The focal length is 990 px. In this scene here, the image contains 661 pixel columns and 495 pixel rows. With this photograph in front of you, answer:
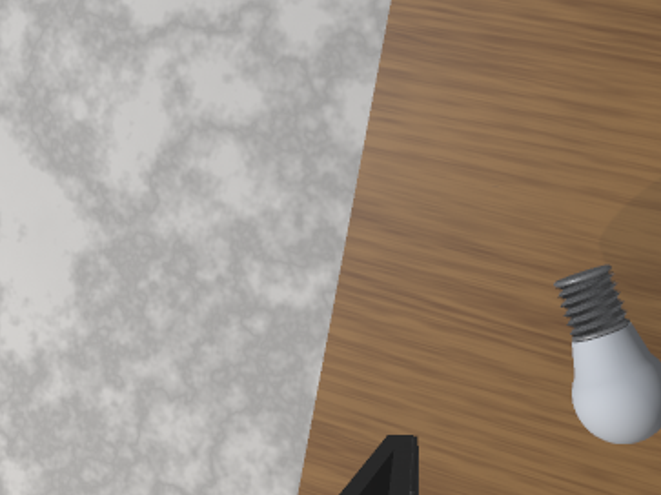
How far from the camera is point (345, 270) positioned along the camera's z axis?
1.531 ft

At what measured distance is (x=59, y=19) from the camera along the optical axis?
515mm

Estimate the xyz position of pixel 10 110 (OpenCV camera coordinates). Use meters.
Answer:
(-0.165, -0.071, 0.531)

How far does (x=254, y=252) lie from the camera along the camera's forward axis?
0.49 m

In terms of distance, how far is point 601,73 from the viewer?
1.359ft

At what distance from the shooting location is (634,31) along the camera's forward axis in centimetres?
40.8

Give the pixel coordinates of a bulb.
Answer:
[612,363]

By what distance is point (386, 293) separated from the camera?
0.46 metres

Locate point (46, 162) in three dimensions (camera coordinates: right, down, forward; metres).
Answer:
(-0.145, -0.043, 0.526)

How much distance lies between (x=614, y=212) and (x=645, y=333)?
5.5 cm

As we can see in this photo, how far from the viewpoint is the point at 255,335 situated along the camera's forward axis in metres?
0.49

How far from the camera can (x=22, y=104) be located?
1.732 ft
